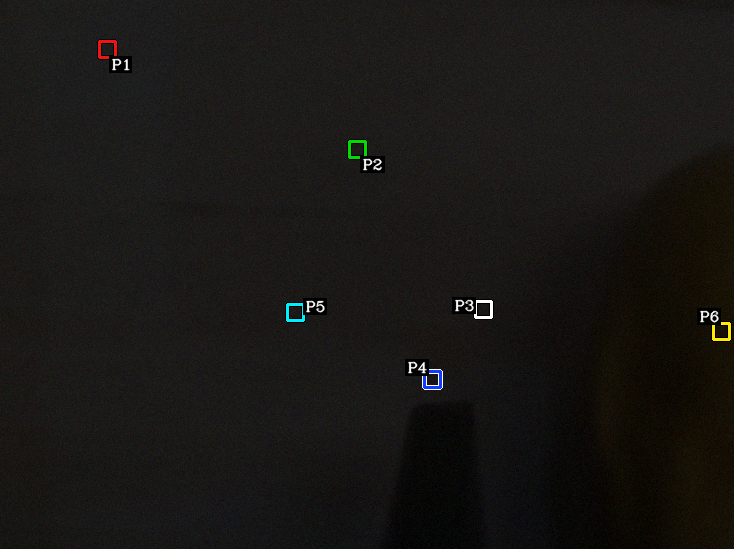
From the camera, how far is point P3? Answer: Around 23.1 cm
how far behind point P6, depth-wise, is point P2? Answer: Around 5.8 cm
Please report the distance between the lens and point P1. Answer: Around 24.1 cm
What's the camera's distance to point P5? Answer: Around 23.4 cm
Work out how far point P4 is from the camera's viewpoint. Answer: Around 23.0 cm
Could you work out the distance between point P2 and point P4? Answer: Around 3.4 cm
